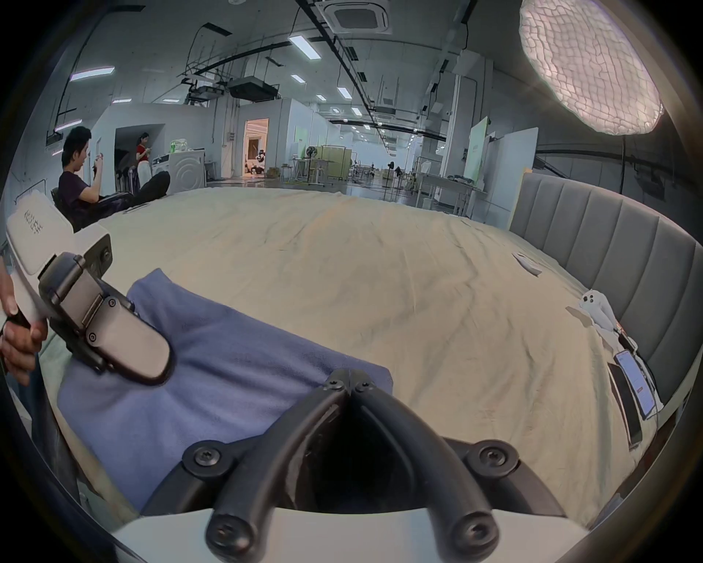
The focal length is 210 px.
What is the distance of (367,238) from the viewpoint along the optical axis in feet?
1.374

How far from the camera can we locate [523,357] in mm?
173

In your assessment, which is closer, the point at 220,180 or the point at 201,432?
the point at 201,432

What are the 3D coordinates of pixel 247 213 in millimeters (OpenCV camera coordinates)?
(-275, -179, 488)

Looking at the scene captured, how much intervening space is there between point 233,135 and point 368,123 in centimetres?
474.1

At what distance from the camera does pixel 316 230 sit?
41.7 cm

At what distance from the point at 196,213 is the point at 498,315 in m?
0.746

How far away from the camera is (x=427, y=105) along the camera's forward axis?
16.568 feet

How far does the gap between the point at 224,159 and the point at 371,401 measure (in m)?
8.189

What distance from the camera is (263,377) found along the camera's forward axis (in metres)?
0.132

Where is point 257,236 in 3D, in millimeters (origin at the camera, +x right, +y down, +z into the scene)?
(-176, -85, 356)

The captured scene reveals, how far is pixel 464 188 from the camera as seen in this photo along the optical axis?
2.776 m

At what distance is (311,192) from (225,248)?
2.259 ft

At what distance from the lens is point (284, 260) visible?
11.47 inches

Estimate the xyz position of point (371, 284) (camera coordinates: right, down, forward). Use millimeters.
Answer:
(26, 4, 266)

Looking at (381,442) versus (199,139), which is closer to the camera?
(381,442)

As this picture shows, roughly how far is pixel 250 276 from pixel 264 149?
7.757 meters

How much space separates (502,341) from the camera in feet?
0.646

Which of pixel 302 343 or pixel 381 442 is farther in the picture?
pixel 302 343

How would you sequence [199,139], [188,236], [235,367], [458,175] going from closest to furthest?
[235,367] → [188,236] → [458,175] → [199,139]

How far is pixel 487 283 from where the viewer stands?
0.319 m

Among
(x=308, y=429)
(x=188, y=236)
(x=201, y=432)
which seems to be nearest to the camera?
(x=308, y=429)

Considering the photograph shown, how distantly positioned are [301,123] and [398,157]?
352.2 centimetres
